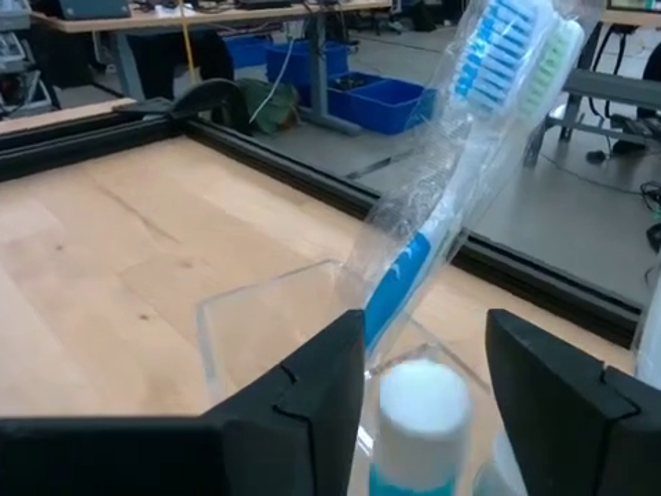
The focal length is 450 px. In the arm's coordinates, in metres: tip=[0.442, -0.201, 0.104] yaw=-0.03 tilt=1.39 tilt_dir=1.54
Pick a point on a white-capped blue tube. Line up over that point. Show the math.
White-capped blue tube: pixel (422, 427)
Spot straight below the gripper: below the image
Gap right in the image ~ -0.002 m
Gap up in the image ~ -0.025 m (as if seen from straight overhead; perspective puts the point's pixel above the landing spot)
Image right, in the arm's axes = (cos(yaw), sin(yaw)) = (cos(-0.03), sin(-0.03)) = (1.000, -0.030)
Image up, in the arm's axes = (-sin(yaw), cos(yaw)) = (0.030, 1.000)
Move = gap right * image right + gap up * image up = -0.002 * (1.000, -0.030) + (-0.025) * (0.030, 1.000) = (-0.003, -0.025) m
Target = tip + move = (0.442, -0.201) + (-0.003, -0.025) = (0.439, -0.226) m
Distance to move = sqrt((-0.003)**2 + (-0.025)**2) = 0.025 m
Lined up already (within 0.02 m)? 0.025 >= 0.02, so no
